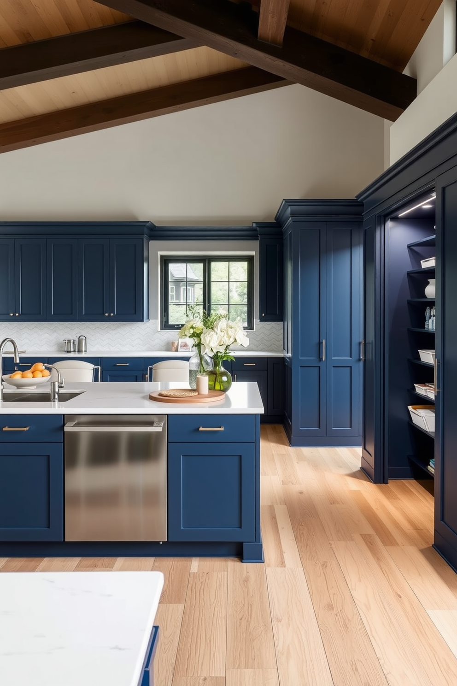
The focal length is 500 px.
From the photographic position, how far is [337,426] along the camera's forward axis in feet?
17.8

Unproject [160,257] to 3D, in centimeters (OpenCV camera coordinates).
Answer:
(-92, -115, 673)

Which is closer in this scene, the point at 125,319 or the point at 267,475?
the point at 267,475

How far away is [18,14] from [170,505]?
3753 mm

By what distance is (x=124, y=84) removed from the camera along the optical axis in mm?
5746

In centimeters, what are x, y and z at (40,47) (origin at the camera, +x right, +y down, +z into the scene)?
(-157, -246, 418)

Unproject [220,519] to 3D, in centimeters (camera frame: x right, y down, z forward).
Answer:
(-5, 99, 282)

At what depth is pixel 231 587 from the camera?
2562 mm

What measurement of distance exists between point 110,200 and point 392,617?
5850 millimetres

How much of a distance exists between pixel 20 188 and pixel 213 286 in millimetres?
2865

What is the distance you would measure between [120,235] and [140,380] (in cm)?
181

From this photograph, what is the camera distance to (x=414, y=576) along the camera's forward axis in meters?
2.68

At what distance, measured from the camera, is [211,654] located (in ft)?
6.75

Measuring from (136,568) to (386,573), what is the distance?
136 cm

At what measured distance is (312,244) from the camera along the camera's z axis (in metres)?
5.30

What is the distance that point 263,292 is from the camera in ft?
20.9

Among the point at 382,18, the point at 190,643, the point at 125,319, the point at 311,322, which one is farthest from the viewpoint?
the point at 125,319

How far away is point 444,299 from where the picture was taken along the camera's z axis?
2.91 m

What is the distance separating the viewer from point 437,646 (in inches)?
82.6

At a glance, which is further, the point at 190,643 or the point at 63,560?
the point at 63,560

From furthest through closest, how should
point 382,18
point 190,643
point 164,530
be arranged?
point 382,18, point 164,530, point 190,643

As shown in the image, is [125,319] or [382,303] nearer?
[382,303]

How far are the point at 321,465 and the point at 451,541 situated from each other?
1945 mm
